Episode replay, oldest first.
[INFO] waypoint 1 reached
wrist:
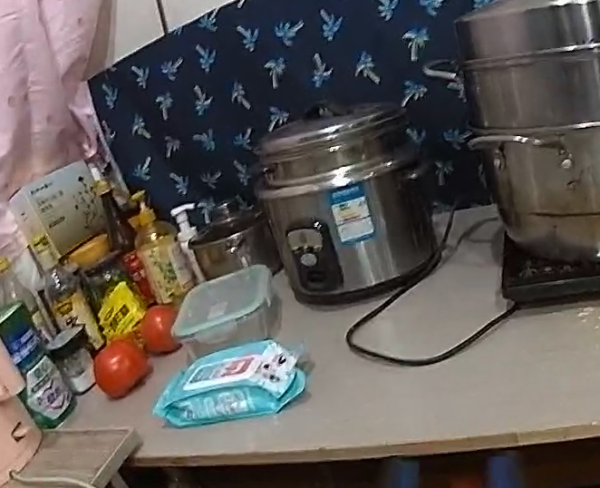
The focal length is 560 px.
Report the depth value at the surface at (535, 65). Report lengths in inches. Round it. 22 inches
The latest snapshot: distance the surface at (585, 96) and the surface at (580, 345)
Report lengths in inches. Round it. 11 inches
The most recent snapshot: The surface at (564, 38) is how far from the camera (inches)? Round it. 20 inches
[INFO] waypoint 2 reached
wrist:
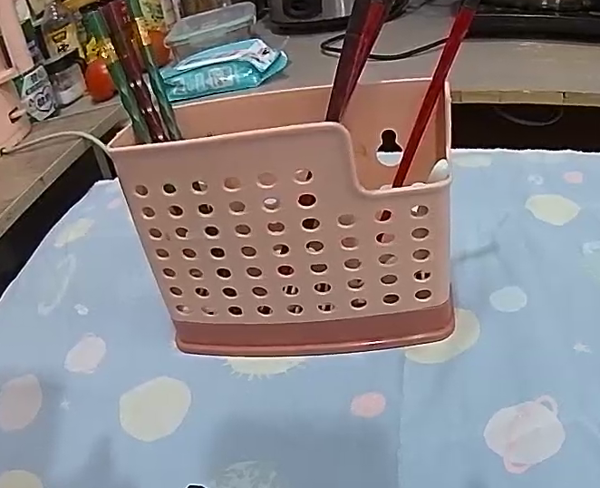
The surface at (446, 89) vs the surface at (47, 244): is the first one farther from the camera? no
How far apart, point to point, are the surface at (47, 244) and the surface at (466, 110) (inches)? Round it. 20 inches
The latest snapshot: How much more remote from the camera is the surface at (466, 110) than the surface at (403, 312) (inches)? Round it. 13 inches
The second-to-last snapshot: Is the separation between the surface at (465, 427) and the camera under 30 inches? yes
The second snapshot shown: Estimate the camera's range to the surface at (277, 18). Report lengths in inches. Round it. 37 inches
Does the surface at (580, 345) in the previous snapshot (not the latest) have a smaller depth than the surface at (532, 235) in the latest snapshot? no
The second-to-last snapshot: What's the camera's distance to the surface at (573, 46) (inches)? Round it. 20 inches
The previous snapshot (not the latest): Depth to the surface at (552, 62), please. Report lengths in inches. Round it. 21 inches
